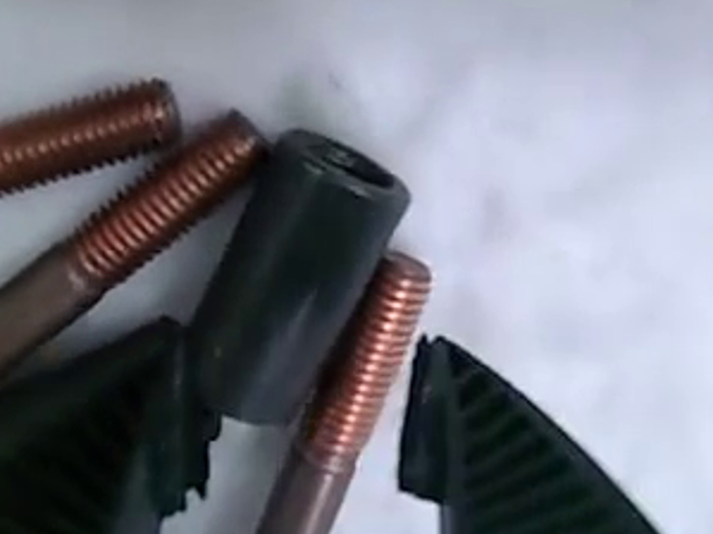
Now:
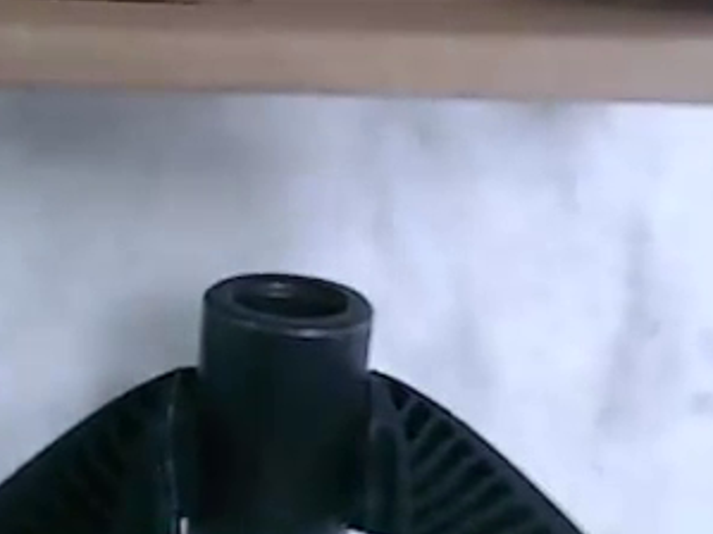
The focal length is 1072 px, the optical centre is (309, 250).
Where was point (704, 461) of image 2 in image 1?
out of view
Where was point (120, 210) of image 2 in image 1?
[517, 104]
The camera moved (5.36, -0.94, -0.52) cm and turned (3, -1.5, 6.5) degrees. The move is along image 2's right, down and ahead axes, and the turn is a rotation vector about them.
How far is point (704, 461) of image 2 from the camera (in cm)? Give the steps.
In image 1: out of view, so can't triangulate
Estimated depth ≈ 14.3 cm
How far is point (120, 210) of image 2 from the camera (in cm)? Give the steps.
In image 1: (517, 104)
Lens distortion: small
With the camera's turn undone = (517, 104) rotated by (-3, 1.5, -6.5) degrees = (530, 136)
Shift in x = 530 − 120 = 410 px
Pixels from centre = 530 − 309 = 221 px
Depth = (focal length × move right − pixels from centre × move ahead) ÷ shift = (1072 × 5.36 − 221 × (-0.52)) ÷ 410 = (5745.92 − (-114.92)) ÷ 410 = 5860.84 ÷ 410 = 14.3 cm
